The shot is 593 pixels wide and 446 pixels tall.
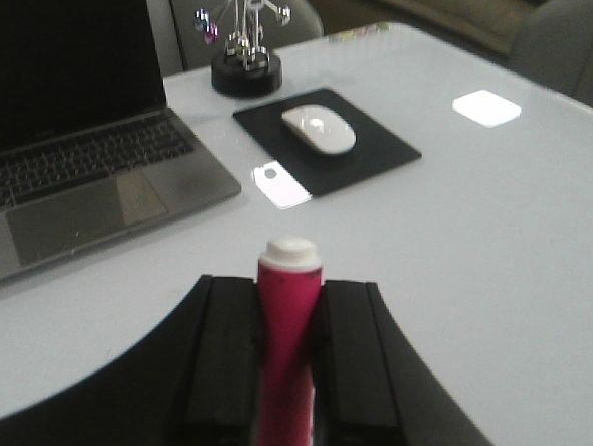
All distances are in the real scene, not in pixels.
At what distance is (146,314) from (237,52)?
43.6cm

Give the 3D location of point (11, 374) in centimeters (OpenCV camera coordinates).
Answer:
(-21.0, 11.1, 36.8)

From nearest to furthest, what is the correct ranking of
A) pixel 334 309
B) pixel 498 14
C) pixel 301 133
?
pixel 334 309
pixel 301 133
pixel 498 14

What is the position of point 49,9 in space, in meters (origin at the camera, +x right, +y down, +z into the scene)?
(-0.270, -0.233, 0.531)

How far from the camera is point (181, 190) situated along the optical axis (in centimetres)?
52.4

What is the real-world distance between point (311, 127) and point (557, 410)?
38.7 centimetres

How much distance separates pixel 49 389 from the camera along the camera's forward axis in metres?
0.36

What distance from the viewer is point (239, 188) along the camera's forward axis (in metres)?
0.53

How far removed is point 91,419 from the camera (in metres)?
0.07

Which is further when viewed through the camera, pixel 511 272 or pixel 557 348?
pixel 511 272

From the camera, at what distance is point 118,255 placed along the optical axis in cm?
46.3

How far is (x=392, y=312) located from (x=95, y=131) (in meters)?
0.42

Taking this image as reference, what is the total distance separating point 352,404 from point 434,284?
1.282 feet

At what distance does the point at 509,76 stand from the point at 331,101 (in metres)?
0.30

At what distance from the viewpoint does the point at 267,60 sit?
2.340ft

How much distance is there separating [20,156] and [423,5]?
1160 mm

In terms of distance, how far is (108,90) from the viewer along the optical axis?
1.987 feet

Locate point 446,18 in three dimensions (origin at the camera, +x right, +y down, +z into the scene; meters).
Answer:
(0.403, -0.548, 1.319)

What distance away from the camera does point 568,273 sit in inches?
18.37

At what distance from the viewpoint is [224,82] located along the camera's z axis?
703mm

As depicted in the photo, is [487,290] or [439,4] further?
[439,4]

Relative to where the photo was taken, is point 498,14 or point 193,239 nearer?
point 193,239

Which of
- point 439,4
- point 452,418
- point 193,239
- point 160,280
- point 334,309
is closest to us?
point 452,418
